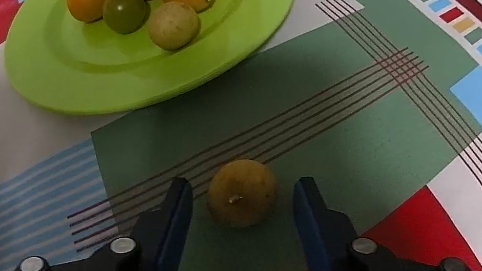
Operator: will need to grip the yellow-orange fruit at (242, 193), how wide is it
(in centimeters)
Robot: Best guess: 2.5 centimeters.
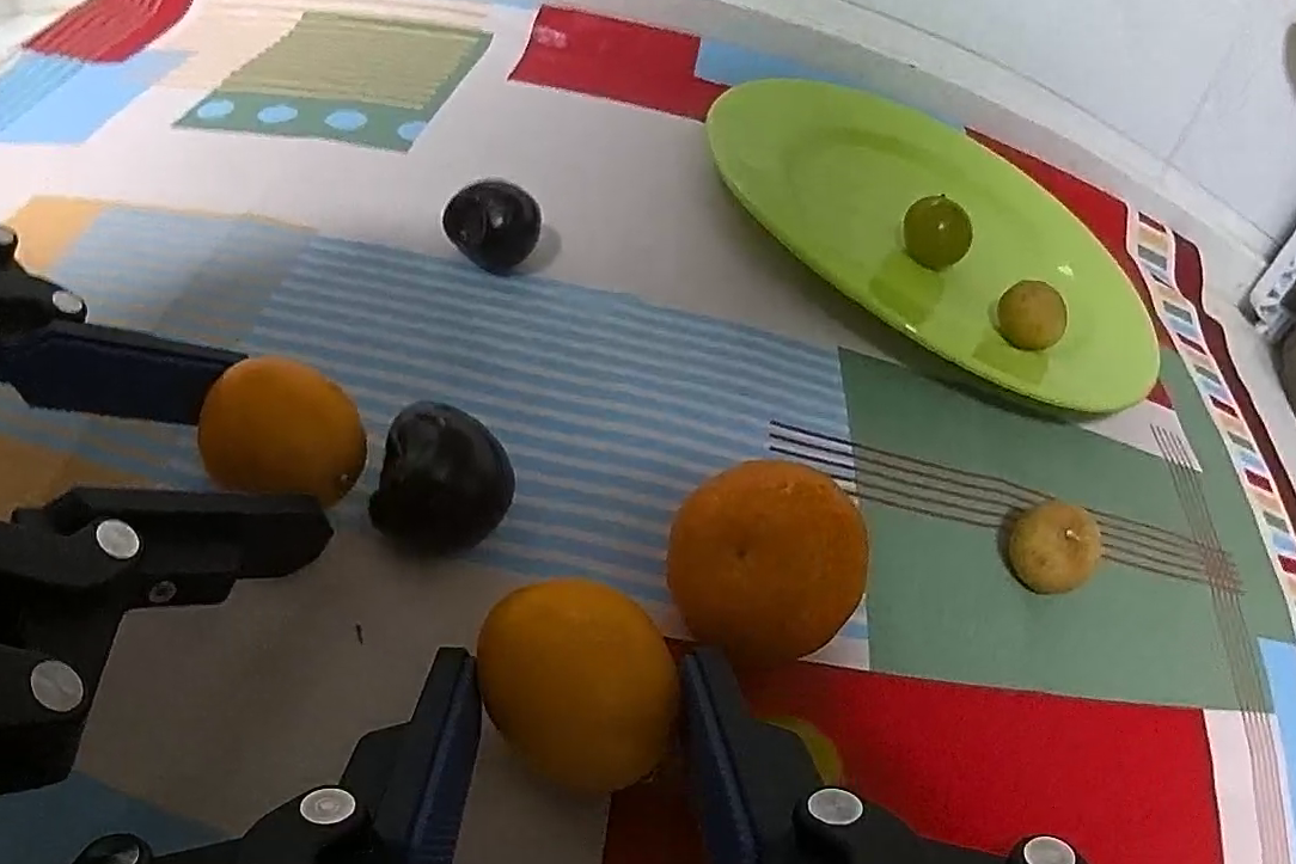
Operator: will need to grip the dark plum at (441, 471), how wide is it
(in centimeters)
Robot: Best guess: 2.7 centimeters.
